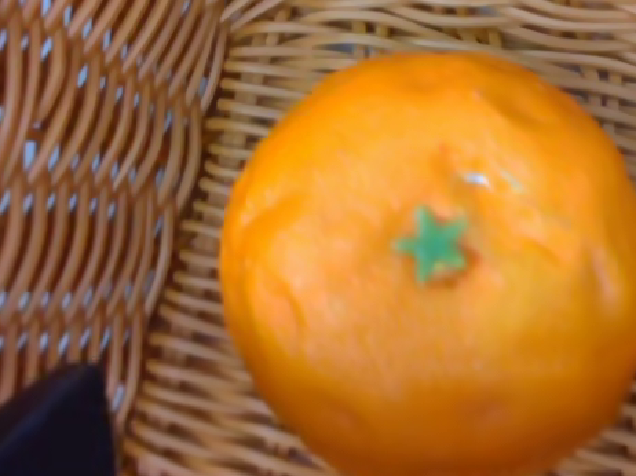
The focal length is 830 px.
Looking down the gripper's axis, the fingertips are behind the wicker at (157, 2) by 2.9 in.
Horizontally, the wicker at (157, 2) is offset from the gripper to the left.
